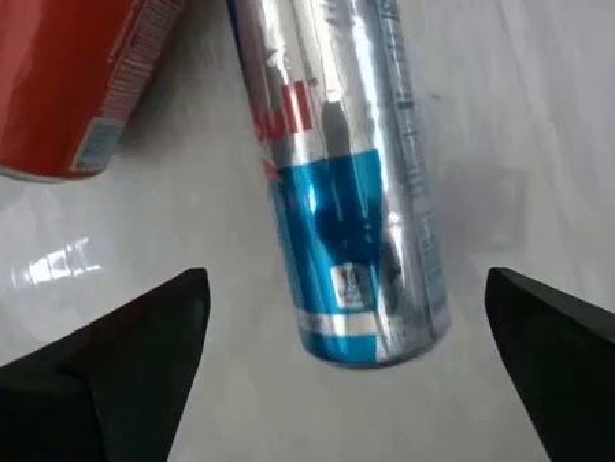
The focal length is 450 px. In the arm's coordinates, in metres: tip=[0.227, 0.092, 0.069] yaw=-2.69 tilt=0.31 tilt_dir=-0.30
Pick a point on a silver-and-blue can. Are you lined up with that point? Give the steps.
Silver-and-blue can: at (341, 174)
Spot straight below the gripper: (367, 262)
Offset right in the image ≈ -0.007 m
Offset up in the image ≈ 0.026 m
Image right, in the arm's axes = (cos(yaw), sin(yaw)) = (cos(-2.69), sin(-2.69)) = (-0.900, -0.436)
Image up, in the arm's axes = (-sin(yaw), cos(yaw)) = (0.436, -0.900)
Move = offset right × image right + offset up × image up = -0.007 × (-0.900, -0.436) + 0.026 × (0.436, -0.900) = (0.018, -0.020) m
Target = tip + move = (0.227, 0.092) + (0.018, -0.020) = (0.245, 0.072) m
Length of the move = √(0.018² + (-0.020)²) = 0.027 m
Lined up (within 0.02 m)? 0.027 ≥ 0.02, so no
